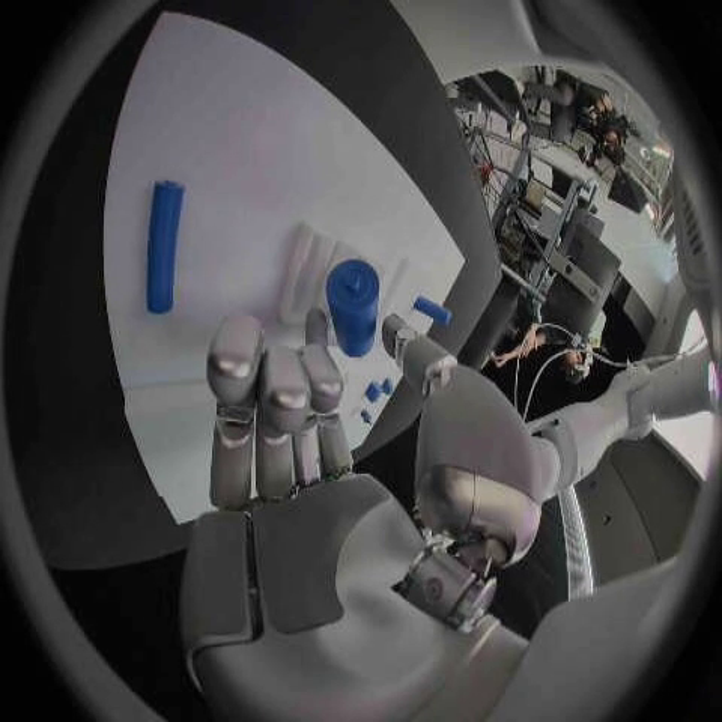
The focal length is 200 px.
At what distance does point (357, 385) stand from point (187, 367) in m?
0.204

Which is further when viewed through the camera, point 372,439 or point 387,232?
point 372,439

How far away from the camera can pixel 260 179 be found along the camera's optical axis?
0.083 m

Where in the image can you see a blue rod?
[161,245]

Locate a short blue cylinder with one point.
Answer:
[355,306]

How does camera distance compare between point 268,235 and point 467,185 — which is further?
point 467,185

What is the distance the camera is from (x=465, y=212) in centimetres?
21.4

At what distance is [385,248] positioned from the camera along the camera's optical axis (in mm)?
166

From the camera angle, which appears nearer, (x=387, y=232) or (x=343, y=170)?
(x=343, y=170)

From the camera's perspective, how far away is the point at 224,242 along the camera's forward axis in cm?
9.0

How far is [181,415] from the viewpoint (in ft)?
0.398

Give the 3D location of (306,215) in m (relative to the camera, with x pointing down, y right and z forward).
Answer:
(-0.072, -0.031, 0.111)

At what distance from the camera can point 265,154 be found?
77mm

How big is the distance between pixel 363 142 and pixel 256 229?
3.21 inches

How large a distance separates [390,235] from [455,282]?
0.649ft

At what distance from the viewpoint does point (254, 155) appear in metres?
0.074

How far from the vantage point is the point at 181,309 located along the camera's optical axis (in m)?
0.090

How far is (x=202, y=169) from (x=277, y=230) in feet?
0.171

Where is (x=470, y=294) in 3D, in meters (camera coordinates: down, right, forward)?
(-0.115, 0.249, 0.389)
